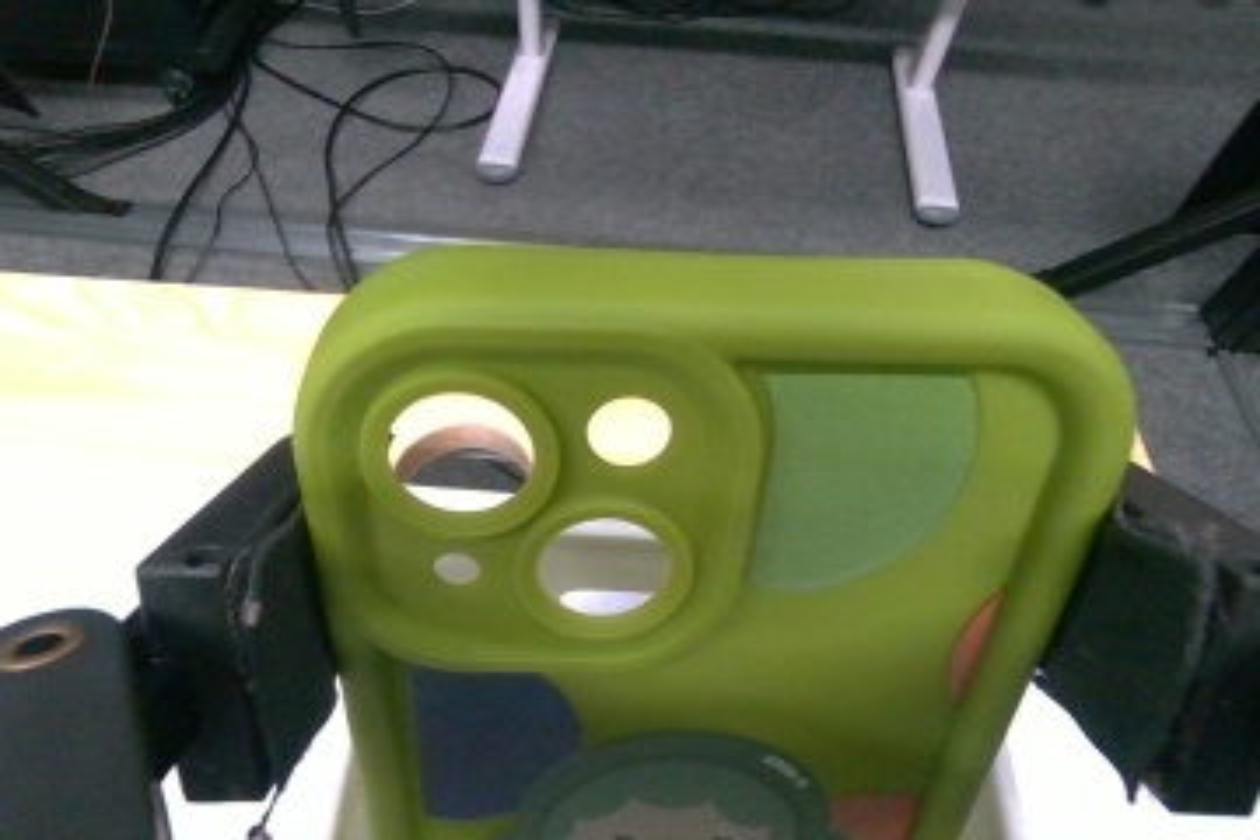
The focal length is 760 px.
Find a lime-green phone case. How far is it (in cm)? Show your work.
Location: (698, 638)
Opposite edges: (316, 544), (1086, 544)
Span in pixels = 1086 - 316 = 770 px
Physical span ≈ 7.6 cm
Distance from the camera = focal length * physical span / span in pixels = 760 * 7.6 / 770 = 7.5 cm
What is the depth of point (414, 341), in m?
0.065
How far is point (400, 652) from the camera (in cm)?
7.9
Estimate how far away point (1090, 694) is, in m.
0.079
